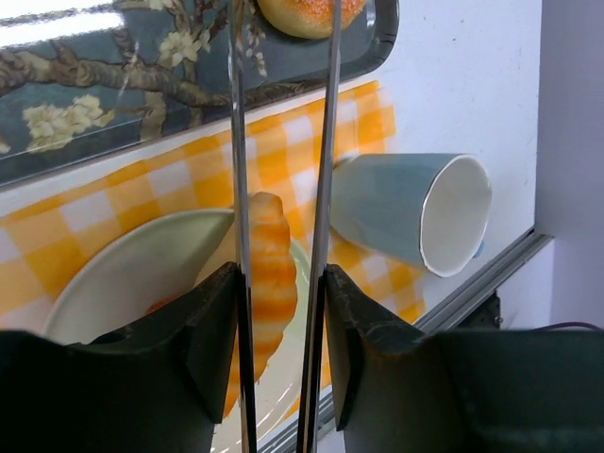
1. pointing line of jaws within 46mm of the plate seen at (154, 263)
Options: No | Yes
No
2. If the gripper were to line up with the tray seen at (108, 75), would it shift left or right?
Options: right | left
left
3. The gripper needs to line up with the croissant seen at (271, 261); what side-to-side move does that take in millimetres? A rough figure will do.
9mm to the left.
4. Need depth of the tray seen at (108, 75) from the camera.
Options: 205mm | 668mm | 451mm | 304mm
205mm
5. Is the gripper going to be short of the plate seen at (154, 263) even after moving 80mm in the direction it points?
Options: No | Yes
No
